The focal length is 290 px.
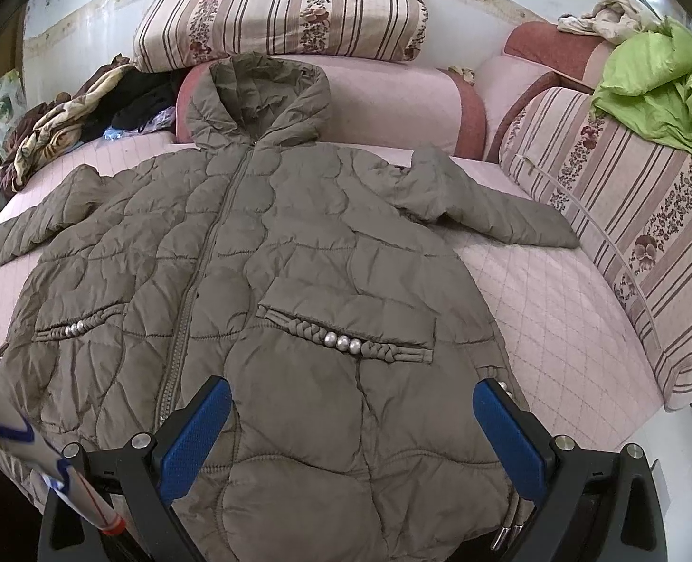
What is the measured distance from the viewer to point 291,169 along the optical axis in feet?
1.389

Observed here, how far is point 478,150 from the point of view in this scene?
0.681 m

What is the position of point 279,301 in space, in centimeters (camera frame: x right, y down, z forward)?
(-5.1, 1.6, 22.4)

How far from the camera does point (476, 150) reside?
0.678 metres

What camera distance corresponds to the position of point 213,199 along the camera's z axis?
348 millimetres

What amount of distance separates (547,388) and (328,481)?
23.2 centimetres

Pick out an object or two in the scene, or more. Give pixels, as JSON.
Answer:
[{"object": "striped floral cushion", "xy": [281, 14]}, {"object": "crumpled green cloth", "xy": [665, 95]}]

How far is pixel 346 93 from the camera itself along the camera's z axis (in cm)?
56.9

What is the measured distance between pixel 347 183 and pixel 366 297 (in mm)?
229

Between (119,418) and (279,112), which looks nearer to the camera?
(119,418)

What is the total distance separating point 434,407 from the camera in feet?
0.561

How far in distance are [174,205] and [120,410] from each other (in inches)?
10.64

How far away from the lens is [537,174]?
21.51 inches

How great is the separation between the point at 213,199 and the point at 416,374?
0.322 m

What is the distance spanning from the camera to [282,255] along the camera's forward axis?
26.5 cm

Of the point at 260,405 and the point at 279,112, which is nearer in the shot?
the point at 260,405

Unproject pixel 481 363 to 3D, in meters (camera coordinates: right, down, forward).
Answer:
(0.102, 0.061, 0.198)

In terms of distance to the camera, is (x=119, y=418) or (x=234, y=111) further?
(x=234, y=111)
